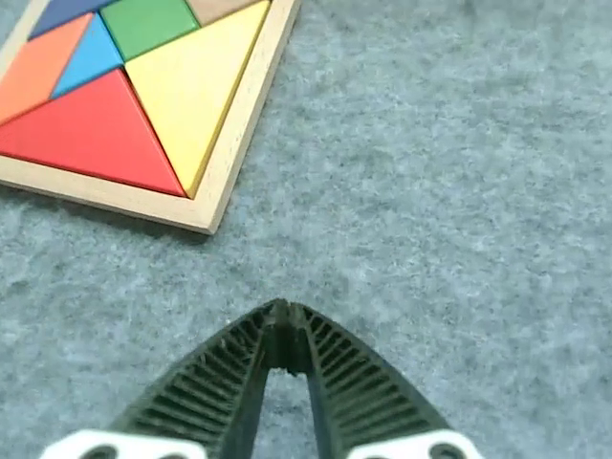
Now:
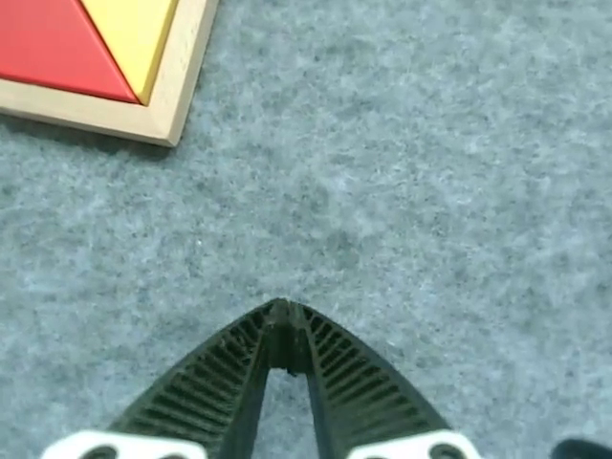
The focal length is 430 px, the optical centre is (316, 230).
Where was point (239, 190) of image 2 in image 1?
[268, 275]
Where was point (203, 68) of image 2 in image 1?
[242, 168]
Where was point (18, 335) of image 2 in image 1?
[52, 402]
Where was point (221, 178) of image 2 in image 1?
[252, 264]
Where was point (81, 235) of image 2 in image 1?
[122, 310]
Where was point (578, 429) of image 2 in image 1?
out of view
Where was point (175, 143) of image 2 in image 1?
[213, 232]
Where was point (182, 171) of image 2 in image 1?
[217, 256]
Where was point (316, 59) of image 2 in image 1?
[342, 165]
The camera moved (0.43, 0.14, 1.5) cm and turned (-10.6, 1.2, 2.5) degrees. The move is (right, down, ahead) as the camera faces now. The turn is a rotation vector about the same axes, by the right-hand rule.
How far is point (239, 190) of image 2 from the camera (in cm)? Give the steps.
Same point in image 1: (268, 275)
Lens distortion: small
Without the rotation = (268, 275) rotated by (10.6, -1.2, -2.5) degrees = (259, 197)
Disparity in x = 259 - 239 = 20 px
Pixels from centre = 259 - 316 = -57 px
Depth = (focal length * move right - pixels from centre * move ahead) / disparity = (430 * 0.43 - (-57) * 1.5) / 20 = (184.9 - (-85.5)) / 20 = 270.4 / 20 = 13.5 cm
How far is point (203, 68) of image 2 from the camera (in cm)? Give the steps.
Same point in image 1: (242, 168)
Lens distortion: small
Without the rotation = (242, 168) rotated by (10.6, -1.2, -2.5) degrees = (225, 87)
Disparity in x = 225 - 203 = 22 px
Pixels from centre = 225 - 316 = -91 px
Depth = (focal length * move right - pixels from centre * move ahead) / disparity = (430 * 0.43 - (-91) * 1.5) / 22 = (184.9 - (-136.5)) / 22 = 321.4 / 22 = 14.6 cm
